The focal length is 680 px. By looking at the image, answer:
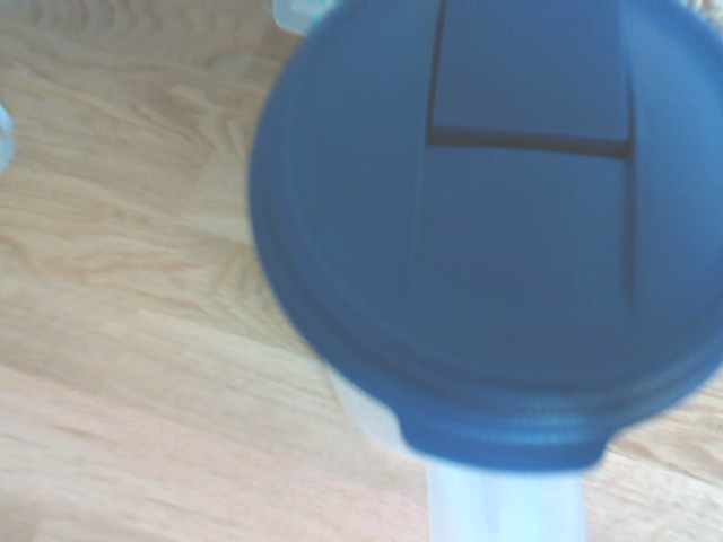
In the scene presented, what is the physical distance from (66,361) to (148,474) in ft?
0.243

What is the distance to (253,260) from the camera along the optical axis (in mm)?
378

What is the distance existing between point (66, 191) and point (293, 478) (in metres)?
0.206

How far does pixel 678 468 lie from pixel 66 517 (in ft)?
0.982

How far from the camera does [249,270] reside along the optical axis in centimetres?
37.6

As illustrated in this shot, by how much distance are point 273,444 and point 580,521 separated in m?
0.152

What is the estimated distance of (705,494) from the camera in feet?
1.112

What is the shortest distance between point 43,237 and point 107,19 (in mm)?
152

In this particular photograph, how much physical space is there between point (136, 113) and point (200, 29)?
7.0 cm

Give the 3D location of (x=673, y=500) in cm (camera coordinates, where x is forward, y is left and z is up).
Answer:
(33.8, -15.2, -11.5)

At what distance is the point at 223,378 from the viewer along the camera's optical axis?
0.355 metres

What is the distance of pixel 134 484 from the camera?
0.336 meters

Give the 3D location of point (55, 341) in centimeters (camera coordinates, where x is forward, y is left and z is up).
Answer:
(36.1, 16.0, -4.0)

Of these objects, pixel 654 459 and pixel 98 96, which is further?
pixel 98 96

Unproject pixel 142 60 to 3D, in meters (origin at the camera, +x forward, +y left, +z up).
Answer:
(0.425, 0.135, 0.126)

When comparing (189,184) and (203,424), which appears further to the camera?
(189,184)

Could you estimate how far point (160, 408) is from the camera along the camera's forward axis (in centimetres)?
35.0

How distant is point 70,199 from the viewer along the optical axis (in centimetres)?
39.0

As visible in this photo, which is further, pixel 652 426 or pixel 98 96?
pixel 98 96

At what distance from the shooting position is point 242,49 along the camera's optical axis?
16.80 inches

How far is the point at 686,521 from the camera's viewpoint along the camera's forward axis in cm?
33.5
